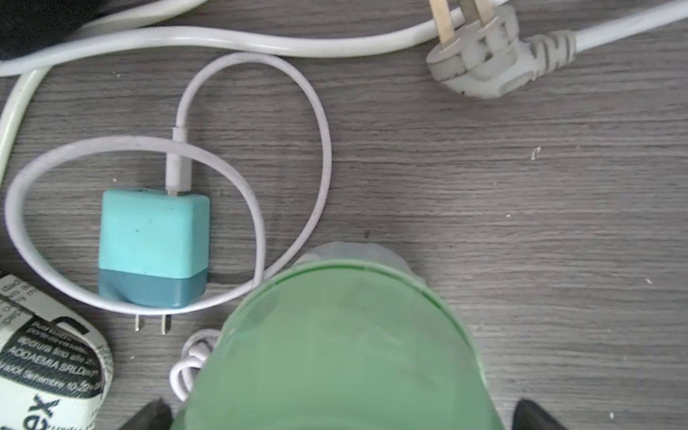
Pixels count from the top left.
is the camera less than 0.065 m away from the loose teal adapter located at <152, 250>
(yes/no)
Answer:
no
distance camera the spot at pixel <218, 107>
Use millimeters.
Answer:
165 mm
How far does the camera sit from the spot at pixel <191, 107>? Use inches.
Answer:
7 in
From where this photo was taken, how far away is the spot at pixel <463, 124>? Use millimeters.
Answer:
163 mm
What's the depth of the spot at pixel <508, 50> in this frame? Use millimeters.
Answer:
135 mm
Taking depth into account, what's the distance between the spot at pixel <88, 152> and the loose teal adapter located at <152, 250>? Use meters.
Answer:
0.06 m
